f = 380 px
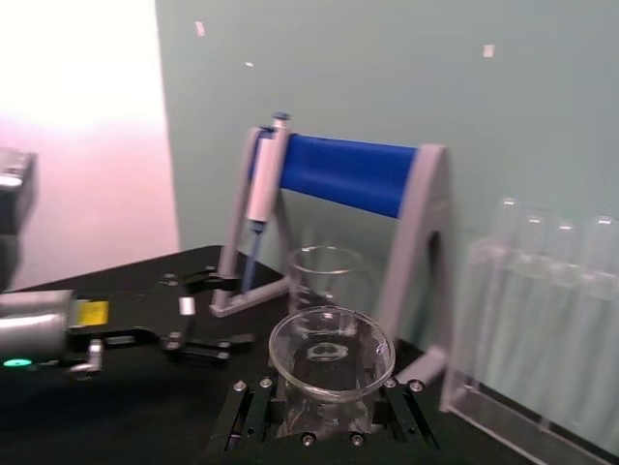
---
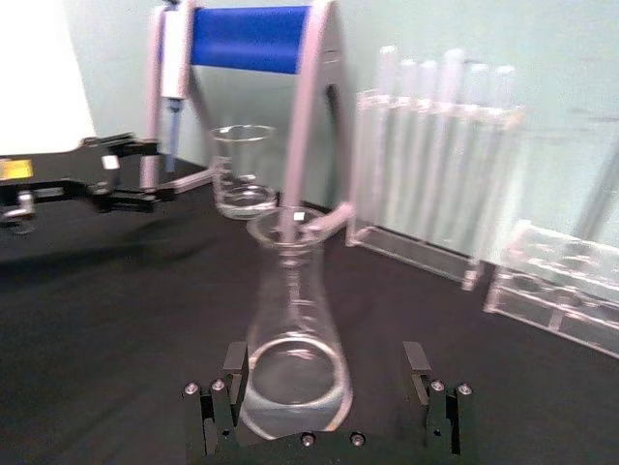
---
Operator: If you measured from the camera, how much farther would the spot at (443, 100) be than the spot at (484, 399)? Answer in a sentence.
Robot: The camera's distance to the spot at (443, 100) is greater than its distance to the spot at (484, 399) by 79 mm.
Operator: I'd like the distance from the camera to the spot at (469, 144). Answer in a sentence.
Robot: The depth at the spot at (469, 144) is 423 mm.
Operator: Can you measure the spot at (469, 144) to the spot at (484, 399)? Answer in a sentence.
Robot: Taking depth into account, the spot at (469, 144) and the spot at (484, 399) are 266 mm apart.
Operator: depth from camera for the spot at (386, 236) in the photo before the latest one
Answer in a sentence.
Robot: The depth at the spot at (386, 236) in the photo before the latest one is 516 mm.
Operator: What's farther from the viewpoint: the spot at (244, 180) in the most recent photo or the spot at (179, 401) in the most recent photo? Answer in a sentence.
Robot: Of the spot at (244, 180) in the most recent photo and the spot at (179, 401) in the most recent photo, the camera is farther from the spot at (244, 180) in the most recent photo.
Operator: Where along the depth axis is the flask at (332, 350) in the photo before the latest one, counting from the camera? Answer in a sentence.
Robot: Relative to the camera, the flask at (332, 350) in the photo before the latest one sits at a depth of 162 mm.
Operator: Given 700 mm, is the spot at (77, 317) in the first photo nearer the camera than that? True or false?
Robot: True.
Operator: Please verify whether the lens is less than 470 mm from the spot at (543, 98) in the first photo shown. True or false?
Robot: True.
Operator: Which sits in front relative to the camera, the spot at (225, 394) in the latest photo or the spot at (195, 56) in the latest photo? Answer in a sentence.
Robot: Between the spot at (225, 394) in the latest photo and the spot at (195, 56) in the latest photo, the one closer to the camera is the spot at (225, 394) in the latest photo.
